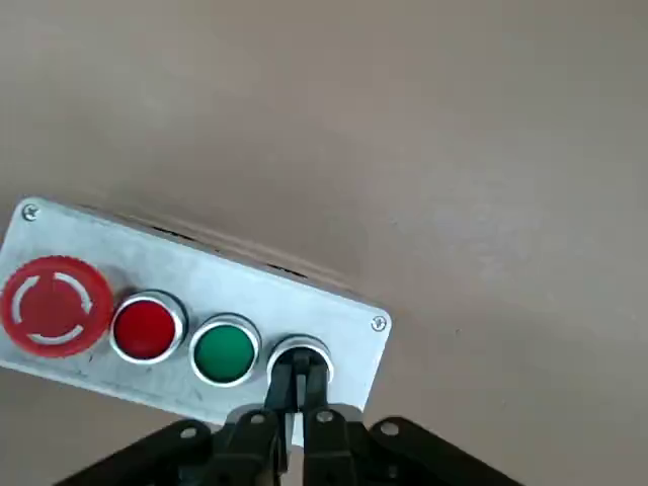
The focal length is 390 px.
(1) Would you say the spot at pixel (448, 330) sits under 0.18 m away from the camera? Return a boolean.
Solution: False
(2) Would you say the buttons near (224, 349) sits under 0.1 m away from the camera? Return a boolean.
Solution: False
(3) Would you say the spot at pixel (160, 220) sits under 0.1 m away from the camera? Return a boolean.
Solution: False
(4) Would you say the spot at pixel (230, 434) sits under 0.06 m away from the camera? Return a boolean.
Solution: False
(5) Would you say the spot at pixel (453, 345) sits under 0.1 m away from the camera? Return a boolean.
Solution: False
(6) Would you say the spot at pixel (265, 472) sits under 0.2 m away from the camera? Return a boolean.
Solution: True
